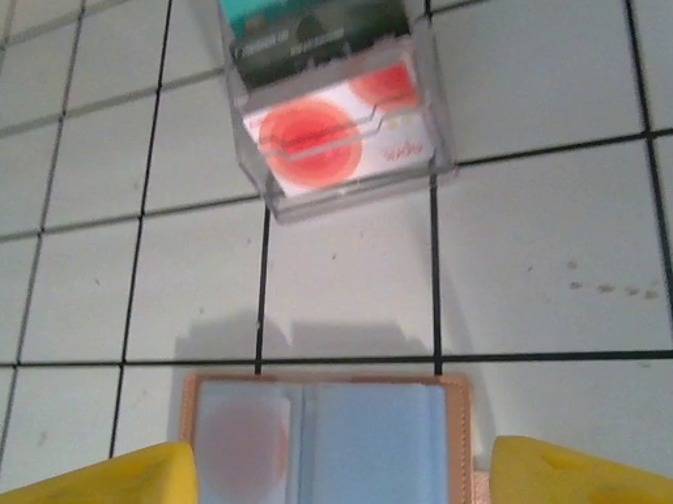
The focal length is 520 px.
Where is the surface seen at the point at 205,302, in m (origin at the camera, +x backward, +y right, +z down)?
(-0.309, -0.079, 0.030)

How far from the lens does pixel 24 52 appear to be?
469mm

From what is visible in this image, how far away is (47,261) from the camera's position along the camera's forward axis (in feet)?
1.231

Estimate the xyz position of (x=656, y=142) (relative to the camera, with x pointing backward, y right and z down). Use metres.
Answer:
(-0.237, 0.145, -0.049)

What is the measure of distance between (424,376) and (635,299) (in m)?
0.098

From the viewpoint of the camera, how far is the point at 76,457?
312 millimetres

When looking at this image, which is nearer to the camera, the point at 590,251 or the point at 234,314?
the point at 590,251

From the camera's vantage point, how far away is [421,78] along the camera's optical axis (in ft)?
0.798

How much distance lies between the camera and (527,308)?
237mm

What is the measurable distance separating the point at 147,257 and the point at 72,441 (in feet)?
0.413

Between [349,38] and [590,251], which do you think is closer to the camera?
[590,251]

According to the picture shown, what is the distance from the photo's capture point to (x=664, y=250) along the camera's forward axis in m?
0.222

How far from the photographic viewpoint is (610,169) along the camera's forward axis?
241mm

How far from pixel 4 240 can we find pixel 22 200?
1.38 inches

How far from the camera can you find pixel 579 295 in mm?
230

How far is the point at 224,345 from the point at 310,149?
0.121 meters

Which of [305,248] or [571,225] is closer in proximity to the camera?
[571,225]
